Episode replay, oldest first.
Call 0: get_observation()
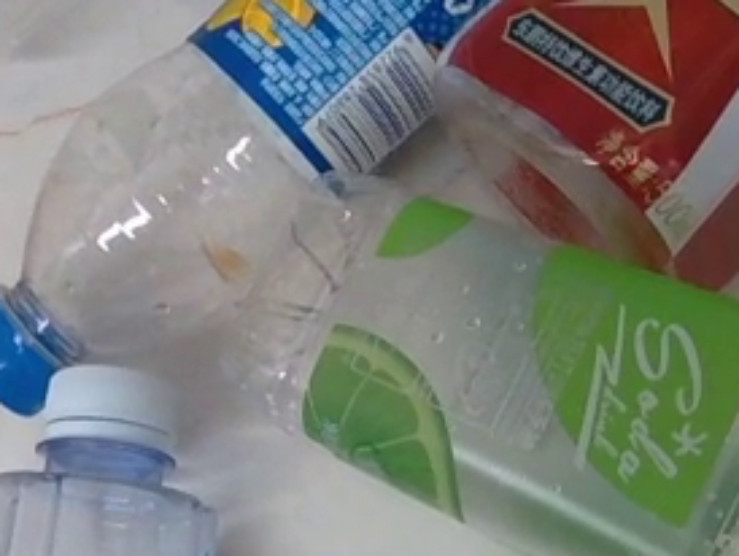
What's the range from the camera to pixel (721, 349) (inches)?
The estimated depth of pixel (721, 349) from the camera is 7.3 inches.

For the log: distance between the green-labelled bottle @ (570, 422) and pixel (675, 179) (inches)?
The direct distance between the green-labelled bottle @ (570, 422) and pixel (675, 179) works out to 1.9 inches.

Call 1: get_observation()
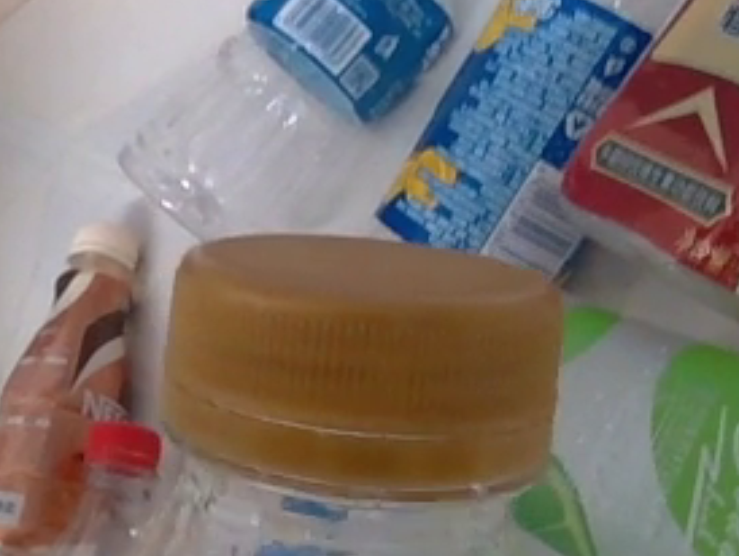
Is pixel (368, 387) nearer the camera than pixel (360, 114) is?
yes

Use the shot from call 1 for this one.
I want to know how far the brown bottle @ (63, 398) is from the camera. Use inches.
Seen from the camera, the brown bottle @ (63, 398) lies at a depth of 17.3 inches.

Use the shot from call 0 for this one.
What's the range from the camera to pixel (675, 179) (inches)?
Measured from the camera, pixel (675, 179) is 7.7 inches away.

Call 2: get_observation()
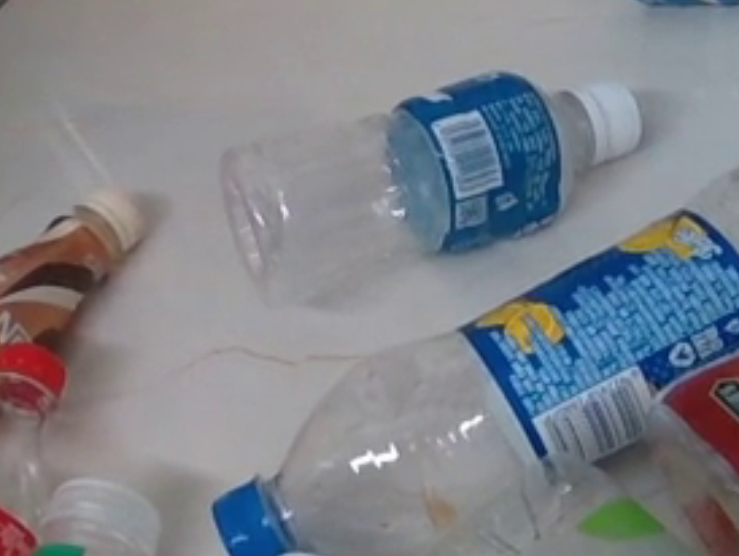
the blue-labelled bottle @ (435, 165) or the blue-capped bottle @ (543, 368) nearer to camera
In this photo, of the blue-labelled bottle @ (435, 165) and the blue-capped bottle @ (543, 368), the one closer to the camera is the blue-capped bottle.

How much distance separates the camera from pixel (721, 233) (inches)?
Relative to the camera, pixel (721, 233) sits at a depth of 12.5 inches.

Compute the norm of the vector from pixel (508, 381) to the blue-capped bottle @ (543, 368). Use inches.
The vector from pixel (508, 381) to the blue-capped bottle @ (543, 368) has a length of 0.4 inches.

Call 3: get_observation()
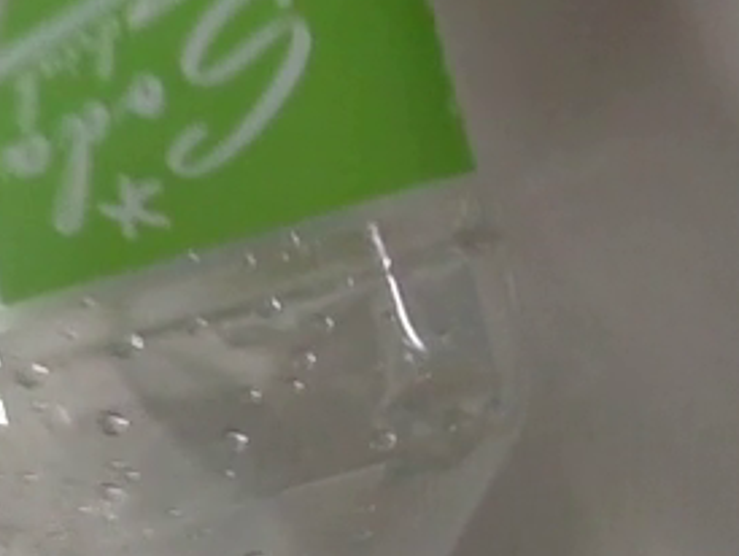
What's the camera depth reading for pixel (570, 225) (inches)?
From the look of it, pixel (570, 225) is 5.7 inches from the camera.

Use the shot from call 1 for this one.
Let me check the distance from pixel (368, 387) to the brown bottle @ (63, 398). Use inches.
The distance from pixel (368, 387) to the brown bottle @ (63, 398) is 14.5 inches.

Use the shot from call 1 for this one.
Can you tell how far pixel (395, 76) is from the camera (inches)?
The image puts pixel (395, 76) at a depth of 15.0 inches.

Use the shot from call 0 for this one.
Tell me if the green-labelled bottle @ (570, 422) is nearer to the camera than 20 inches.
yes

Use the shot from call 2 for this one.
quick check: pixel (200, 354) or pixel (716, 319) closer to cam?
From the camera's viewpoint, the closer of pixel (200, 354) and pixel (716, 319) is pixel (716, 319).

